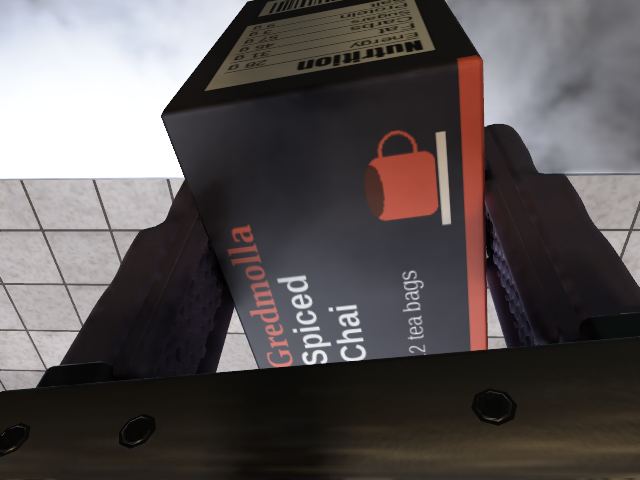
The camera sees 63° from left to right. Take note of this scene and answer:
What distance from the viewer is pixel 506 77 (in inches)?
10.23

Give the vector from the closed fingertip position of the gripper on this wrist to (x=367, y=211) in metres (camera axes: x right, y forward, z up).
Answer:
(0.002, -0.034, -0.008)

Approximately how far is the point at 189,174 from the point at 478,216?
0.065 metres

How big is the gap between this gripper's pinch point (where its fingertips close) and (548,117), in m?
0.167

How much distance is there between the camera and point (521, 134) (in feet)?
0.907

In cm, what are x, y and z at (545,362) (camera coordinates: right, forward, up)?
(2.7, 6.2, -1.5)

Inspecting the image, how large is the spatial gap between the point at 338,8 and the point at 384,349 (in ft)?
0.322

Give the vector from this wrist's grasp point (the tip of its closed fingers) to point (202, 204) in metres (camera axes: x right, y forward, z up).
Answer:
(-0.035, -0.033, -0.006)

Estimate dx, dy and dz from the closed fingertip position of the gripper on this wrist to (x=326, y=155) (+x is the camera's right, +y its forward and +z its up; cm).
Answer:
(-0.7, -4.2, 0.3)

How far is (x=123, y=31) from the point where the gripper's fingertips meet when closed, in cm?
17.3

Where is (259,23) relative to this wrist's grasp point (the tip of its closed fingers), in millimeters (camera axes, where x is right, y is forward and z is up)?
(-27, 4, 50)

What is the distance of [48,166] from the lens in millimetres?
306

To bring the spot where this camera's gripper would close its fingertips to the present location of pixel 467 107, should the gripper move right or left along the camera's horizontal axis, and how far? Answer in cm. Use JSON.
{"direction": "right", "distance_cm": 2.0}

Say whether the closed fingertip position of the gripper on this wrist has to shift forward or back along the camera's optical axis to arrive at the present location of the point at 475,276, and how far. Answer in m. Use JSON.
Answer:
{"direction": "back", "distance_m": 0.025}

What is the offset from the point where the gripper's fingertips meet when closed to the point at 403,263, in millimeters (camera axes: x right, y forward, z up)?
(11, -26, -20)

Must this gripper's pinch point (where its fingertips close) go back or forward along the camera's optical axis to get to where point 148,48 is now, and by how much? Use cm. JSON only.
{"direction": "forward", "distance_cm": 11.0}

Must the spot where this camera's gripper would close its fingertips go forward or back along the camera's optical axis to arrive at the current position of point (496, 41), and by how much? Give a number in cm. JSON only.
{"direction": "forward", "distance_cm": 9.8}

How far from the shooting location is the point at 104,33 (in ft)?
0.852

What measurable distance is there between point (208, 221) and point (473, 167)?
60 mm

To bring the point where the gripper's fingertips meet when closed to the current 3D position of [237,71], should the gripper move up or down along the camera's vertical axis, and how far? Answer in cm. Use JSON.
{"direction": "up", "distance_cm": 2.4}
